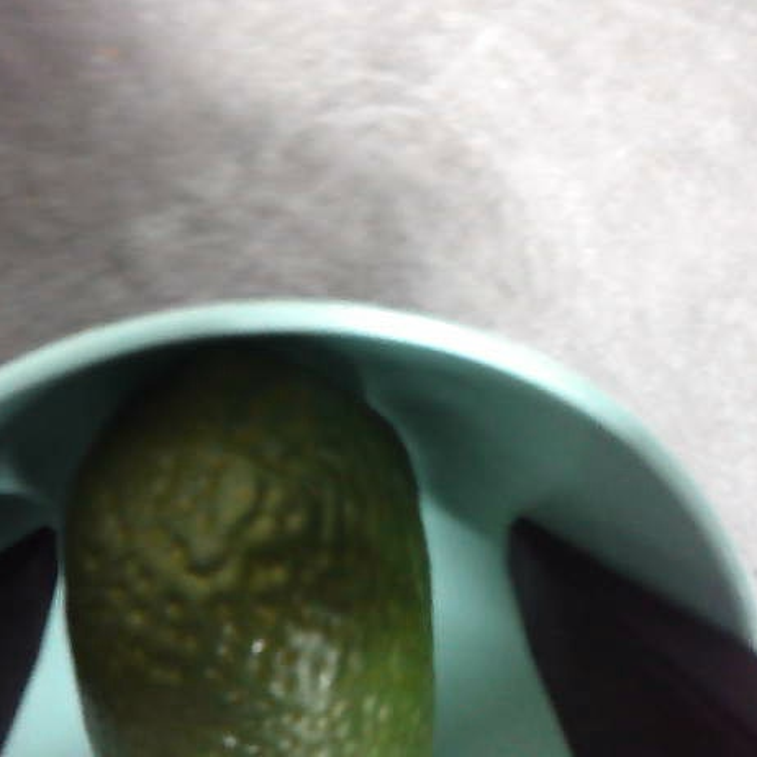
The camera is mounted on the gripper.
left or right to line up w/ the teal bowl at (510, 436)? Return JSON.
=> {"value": "right"}
